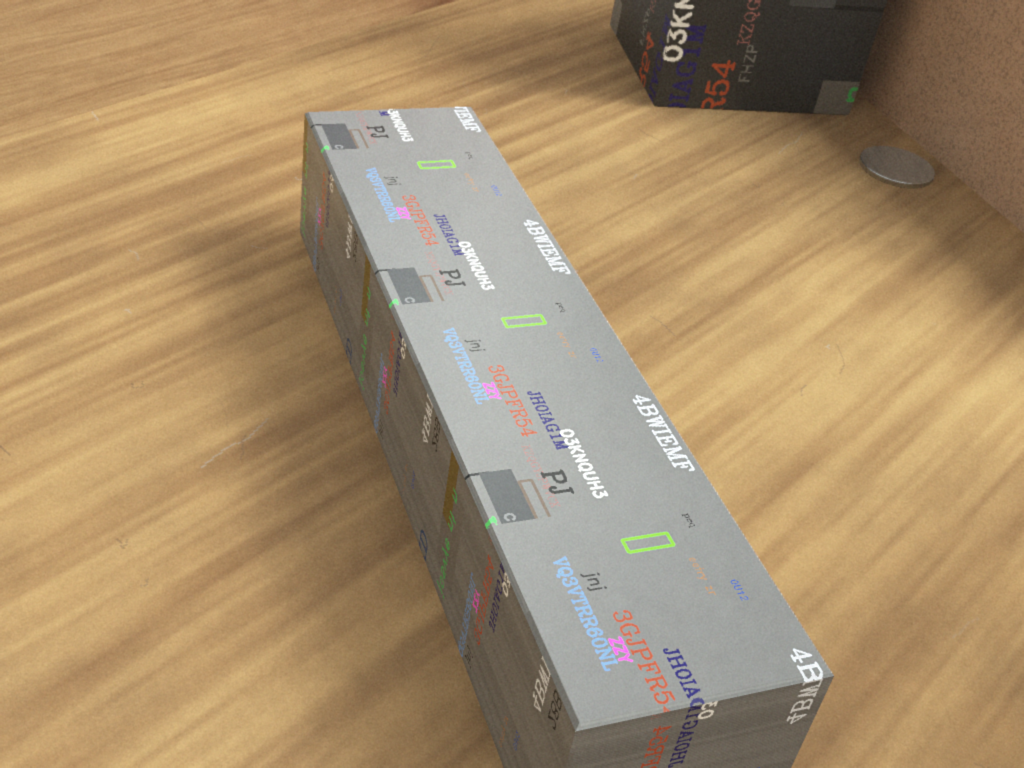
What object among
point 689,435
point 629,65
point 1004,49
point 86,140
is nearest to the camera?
point 689,435

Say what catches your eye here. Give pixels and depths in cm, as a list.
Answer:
- coin (896, 167): 43.1 cm

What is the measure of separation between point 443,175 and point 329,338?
5.0 cm

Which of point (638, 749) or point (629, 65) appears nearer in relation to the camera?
point (638, 749)

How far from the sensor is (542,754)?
20.7 cm

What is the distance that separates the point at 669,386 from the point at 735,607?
0.374 feet

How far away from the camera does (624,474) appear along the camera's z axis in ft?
0.776

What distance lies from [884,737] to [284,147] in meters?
0.246

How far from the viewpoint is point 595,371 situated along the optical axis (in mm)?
260

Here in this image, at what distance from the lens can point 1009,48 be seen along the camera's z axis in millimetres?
407

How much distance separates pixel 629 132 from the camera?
428mm

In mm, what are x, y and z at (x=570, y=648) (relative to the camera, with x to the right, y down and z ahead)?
(9, 42, 203)

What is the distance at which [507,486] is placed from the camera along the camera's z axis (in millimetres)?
230

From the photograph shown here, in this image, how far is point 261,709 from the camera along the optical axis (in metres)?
0.231

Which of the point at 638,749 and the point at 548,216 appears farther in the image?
the point at 548,216

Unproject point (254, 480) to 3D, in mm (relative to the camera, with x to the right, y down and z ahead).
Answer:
(-56, 21, 276)

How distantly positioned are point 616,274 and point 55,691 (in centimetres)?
19.3

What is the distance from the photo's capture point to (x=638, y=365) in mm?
327
